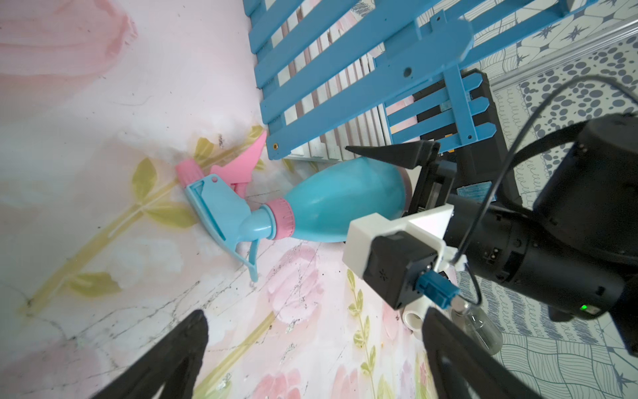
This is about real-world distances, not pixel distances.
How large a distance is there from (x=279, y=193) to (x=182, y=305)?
115 millimetres

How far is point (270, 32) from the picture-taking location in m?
0.21

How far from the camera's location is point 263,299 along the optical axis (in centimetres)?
18.6

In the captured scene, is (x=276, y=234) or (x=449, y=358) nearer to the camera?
(x=449, y=358)

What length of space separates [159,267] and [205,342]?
6.7cm

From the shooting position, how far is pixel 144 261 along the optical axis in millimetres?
134

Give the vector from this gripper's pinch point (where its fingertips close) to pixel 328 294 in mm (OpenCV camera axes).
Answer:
(15, 52, 150)

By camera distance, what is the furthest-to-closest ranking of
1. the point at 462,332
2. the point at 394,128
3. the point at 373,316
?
the point at 394,128 → the point at 373,316 → the point at 462,332

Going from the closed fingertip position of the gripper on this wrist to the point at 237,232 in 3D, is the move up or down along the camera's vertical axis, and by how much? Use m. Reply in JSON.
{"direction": "up", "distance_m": 0.025}

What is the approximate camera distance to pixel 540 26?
0.990ft

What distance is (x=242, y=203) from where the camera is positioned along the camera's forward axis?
0.16m

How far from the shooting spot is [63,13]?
12.9 centimetres

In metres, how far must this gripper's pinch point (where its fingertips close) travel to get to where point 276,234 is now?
0.09

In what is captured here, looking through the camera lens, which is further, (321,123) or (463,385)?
(321,123)

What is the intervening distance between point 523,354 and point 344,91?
83.9 cm

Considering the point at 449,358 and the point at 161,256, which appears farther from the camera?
the point at 161,256

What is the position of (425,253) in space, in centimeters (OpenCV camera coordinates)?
(5.9, 3.0, 11.9)

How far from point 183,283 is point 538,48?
3.138 feet

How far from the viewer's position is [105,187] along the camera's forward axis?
0.418ft

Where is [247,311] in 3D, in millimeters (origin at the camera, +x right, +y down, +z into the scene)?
(-53, 86, 174)

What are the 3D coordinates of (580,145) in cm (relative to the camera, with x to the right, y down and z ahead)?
(15.4, -2.6, 13.0)

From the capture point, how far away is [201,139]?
175 mm

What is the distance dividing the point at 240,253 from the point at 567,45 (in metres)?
0.97

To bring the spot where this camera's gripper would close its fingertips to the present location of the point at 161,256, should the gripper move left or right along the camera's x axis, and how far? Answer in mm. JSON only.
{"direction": "left", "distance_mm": 97}

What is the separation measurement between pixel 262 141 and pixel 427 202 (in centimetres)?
14.5

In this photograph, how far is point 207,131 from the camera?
179 millimetres

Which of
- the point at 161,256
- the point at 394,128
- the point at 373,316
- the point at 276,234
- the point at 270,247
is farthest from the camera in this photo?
the point at 394,128
